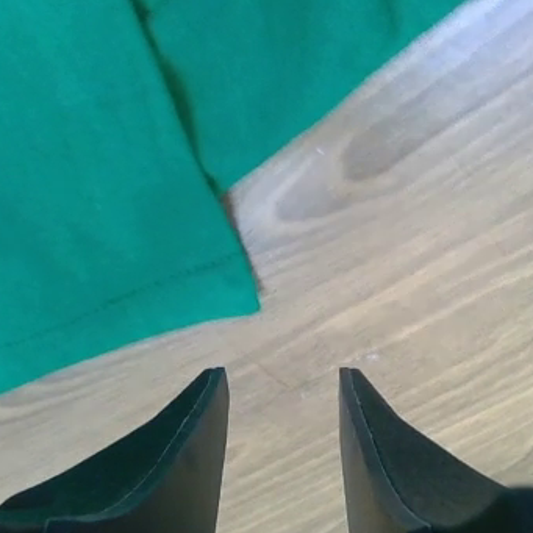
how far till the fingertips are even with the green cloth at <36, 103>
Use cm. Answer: ~5.7 cm
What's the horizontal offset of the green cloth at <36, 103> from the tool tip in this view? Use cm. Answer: left by 6.1 cm
